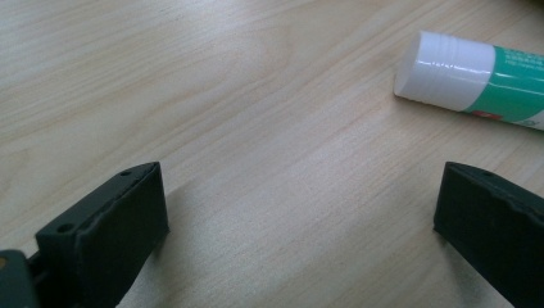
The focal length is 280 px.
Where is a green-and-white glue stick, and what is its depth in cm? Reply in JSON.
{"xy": [479, 78], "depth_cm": 10.0}
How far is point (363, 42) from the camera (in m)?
0.14
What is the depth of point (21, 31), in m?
0.14
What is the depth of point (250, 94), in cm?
12.4
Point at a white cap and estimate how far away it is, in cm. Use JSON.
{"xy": [448, 62], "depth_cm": 10.1}
